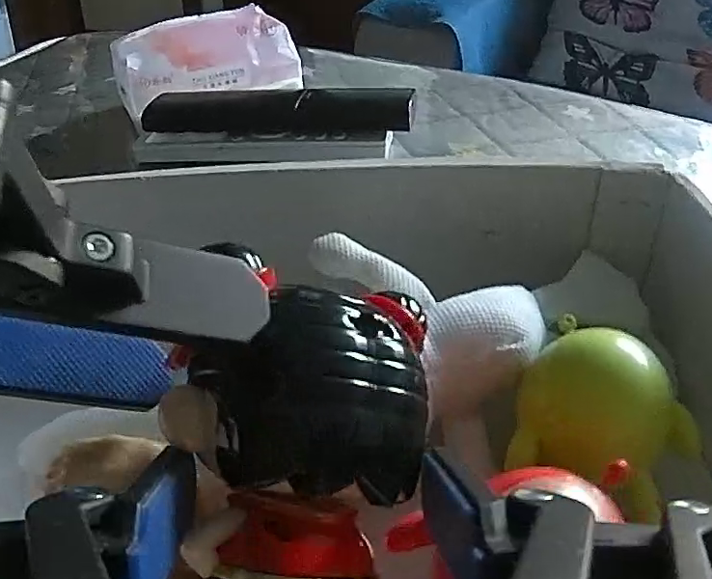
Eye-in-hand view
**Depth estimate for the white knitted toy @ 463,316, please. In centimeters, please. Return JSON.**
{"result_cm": 21.7}

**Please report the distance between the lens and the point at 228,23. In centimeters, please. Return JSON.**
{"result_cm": 46.6}

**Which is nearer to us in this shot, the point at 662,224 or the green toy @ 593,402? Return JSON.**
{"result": "green toy @ 593,402"}

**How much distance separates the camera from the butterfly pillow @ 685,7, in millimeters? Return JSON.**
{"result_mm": 1286}

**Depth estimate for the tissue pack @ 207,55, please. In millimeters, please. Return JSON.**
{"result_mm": 452}

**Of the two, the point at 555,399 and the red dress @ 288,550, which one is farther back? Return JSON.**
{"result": "point at 555,399"}

